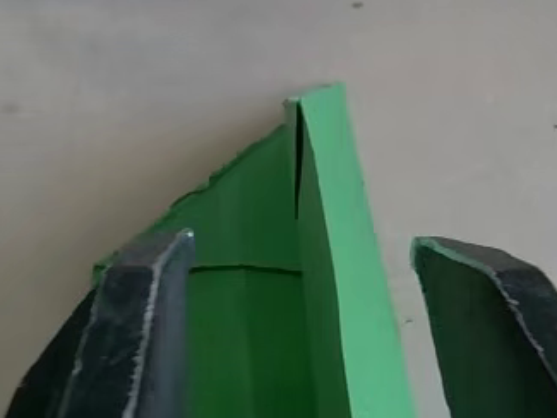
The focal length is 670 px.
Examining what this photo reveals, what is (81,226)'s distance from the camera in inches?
5.94

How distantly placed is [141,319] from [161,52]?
0.13m

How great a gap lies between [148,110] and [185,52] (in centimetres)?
2.4

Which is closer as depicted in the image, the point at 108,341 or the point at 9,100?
the point at 108,341

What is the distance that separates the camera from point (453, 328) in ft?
0.29

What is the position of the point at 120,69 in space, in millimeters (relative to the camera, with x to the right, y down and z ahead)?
(-42, -37, 177)

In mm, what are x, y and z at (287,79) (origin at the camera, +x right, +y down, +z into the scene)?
(2, -37, 188)

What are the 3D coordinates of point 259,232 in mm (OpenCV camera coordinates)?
(-4, 5, 150)

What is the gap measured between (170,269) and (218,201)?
8.1 centimetres

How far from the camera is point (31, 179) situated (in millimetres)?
155

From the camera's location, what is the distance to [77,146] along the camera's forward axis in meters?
0.16

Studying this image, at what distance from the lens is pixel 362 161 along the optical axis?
0.17 meters

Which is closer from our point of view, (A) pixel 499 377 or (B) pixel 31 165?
(A) pixel 499 377

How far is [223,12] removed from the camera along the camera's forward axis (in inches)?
7.81

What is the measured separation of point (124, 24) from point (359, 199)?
84 mm

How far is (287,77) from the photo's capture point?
188 mm

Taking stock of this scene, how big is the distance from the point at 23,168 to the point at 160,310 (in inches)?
3.85

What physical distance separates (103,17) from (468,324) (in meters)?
0.14

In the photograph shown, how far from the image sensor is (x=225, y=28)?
19.5 centimetres

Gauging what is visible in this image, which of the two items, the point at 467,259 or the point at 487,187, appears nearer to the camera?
the point at 467,259

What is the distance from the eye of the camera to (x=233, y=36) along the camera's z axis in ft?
0.64
